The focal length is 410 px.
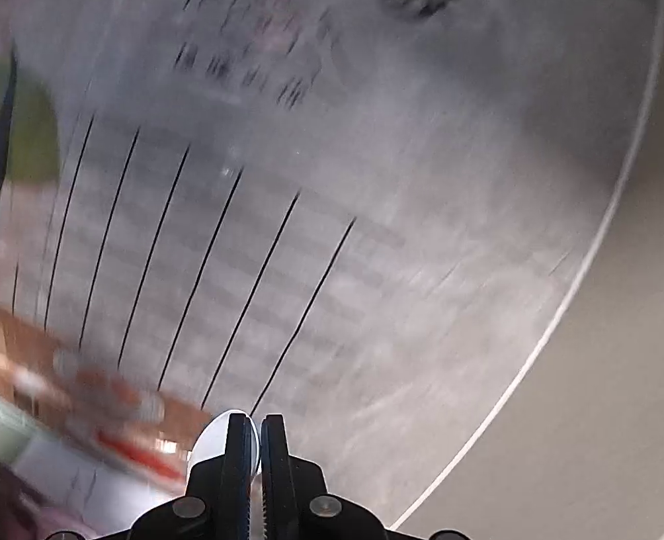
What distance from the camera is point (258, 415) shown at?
12.50 inches

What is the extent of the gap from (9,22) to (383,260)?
0.37 m

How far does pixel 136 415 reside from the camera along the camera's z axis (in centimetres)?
31.7

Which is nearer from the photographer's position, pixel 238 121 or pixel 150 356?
pixel 238 121

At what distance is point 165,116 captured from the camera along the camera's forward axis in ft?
0.83

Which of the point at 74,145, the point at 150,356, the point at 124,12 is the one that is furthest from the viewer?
the point at 150,356

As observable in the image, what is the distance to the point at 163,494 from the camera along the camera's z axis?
0.32 meters

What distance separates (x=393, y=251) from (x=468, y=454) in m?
0.19

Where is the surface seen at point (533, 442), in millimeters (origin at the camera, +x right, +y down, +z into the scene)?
(155, 119, 257)

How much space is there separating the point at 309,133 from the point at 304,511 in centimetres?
23.4

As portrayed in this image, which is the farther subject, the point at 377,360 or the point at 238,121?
the point at 377,360

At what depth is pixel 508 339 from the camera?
30.2cm

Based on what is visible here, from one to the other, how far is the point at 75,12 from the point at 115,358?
0.29 m

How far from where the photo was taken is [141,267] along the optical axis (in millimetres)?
282

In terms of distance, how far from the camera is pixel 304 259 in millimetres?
283

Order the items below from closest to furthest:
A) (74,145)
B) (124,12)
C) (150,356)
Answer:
(124,12), (74,145), (150,356)

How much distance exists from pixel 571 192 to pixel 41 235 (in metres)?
0.42

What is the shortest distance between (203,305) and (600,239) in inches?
12.60

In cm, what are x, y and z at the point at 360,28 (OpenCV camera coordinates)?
(2.6, -16.3, 24.1)

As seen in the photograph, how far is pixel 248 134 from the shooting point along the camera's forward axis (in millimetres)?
259

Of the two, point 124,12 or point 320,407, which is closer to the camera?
point 124,12

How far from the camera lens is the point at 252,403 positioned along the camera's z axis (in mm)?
314

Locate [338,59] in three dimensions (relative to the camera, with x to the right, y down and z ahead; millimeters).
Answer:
(10, -140, 247)
